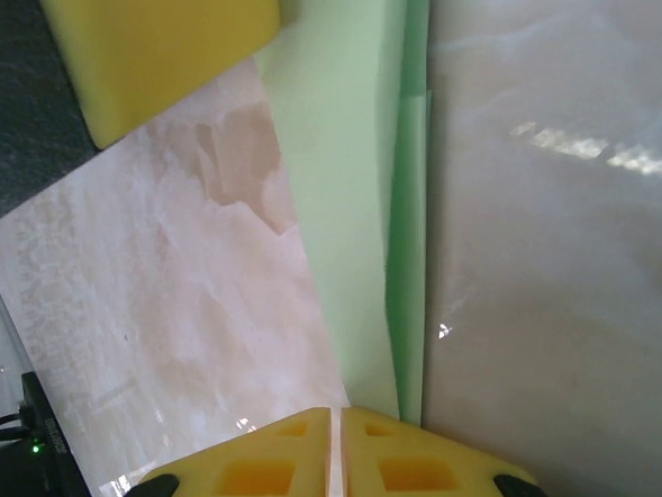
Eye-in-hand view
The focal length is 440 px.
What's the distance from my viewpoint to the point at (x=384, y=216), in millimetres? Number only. 78
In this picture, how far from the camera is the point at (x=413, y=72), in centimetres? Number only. 6.9
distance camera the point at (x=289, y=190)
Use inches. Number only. 3.9
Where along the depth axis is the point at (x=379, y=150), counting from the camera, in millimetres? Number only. 77
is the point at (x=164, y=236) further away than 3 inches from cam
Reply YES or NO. YES
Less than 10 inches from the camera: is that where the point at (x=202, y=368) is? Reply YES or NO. YES
